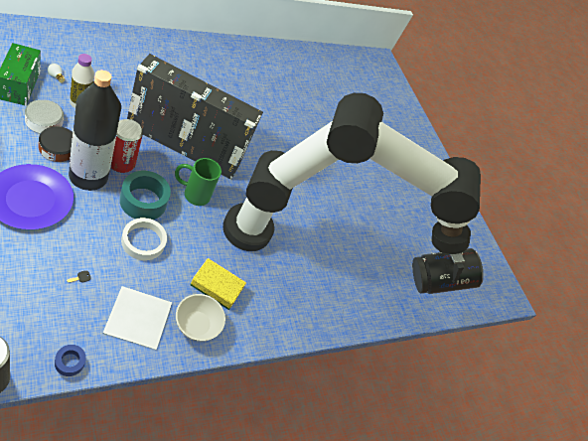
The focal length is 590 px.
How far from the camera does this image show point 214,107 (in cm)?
133.4

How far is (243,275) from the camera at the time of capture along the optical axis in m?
1.342

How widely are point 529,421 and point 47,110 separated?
1.884m

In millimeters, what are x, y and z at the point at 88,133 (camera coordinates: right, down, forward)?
(-415, -176, 1176)

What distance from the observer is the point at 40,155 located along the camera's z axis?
132.9 centimetres

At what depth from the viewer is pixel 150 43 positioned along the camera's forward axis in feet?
5.490

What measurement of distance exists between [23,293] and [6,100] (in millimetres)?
514

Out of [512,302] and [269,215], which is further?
[512,302]

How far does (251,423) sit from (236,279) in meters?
0.679

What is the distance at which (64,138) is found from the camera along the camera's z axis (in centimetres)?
133.5

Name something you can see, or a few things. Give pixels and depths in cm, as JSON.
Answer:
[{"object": "can", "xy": [43, 115], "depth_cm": 135.1}, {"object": "bowl", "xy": [200, 317], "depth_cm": 124.1}, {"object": "box", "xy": [18, 73], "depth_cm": 134.2}, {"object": "plate", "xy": [29, 197], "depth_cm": 125.5}]

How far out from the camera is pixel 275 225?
1456mm

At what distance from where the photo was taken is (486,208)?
8.967 feet

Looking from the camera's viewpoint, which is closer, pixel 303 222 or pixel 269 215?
pixel 269 215

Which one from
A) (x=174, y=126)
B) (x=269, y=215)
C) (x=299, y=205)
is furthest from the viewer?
(x=299, y=205)

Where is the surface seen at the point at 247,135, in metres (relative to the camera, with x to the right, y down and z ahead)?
(-0.108, -0.198, 1.363)

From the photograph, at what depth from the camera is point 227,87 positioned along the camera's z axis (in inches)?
66.18

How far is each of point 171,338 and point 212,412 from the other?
647 millimetres
